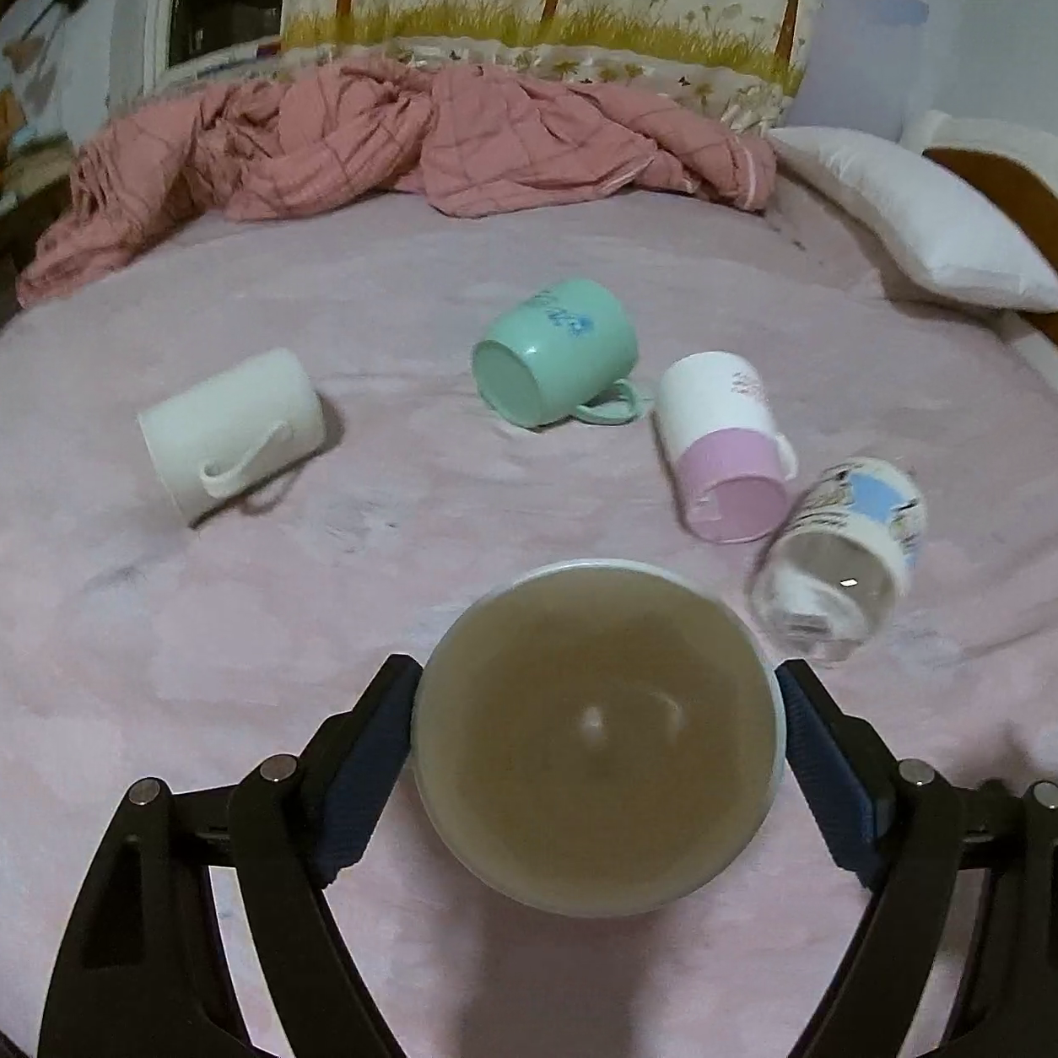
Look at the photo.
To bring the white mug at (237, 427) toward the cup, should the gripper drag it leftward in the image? no
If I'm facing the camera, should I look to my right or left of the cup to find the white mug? right
